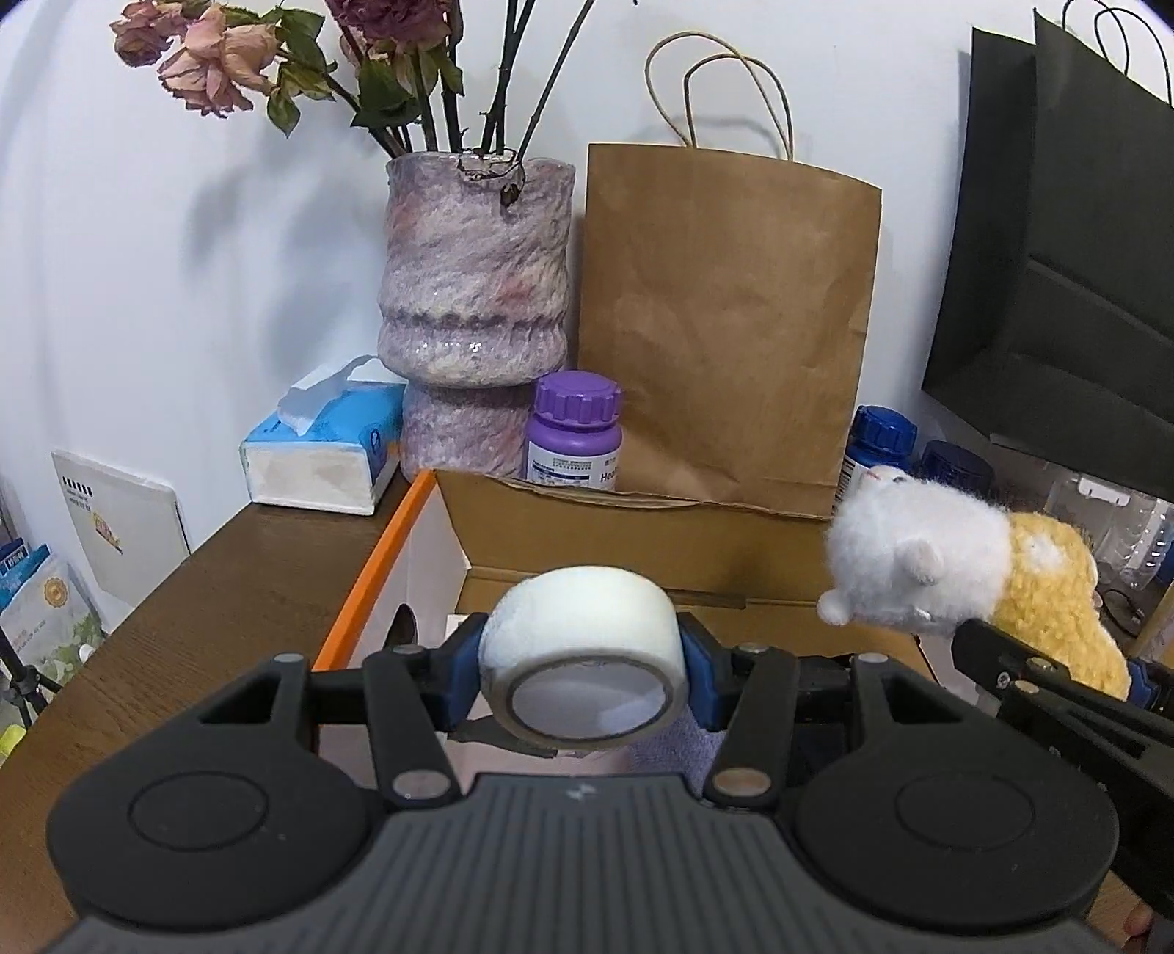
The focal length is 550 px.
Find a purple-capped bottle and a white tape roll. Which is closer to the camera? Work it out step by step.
Purple-capped bottle: at (577, 434), depth ≈ 33.4 cm
White tape roll: at (587, 652), depth ≈ 11.4 cm
Depths: 11.4 < 33.4
Closer to the camera: white tape roll
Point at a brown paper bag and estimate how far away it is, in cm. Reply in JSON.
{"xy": [726, 330], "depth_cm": 33.3}
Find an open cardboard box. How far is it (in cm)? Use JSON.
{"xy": [587, 529], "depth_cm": 30.0}
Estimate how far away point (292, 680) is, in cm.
8.2
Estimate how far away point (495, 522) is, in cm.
29.9
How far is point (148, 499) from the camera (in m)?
0.620
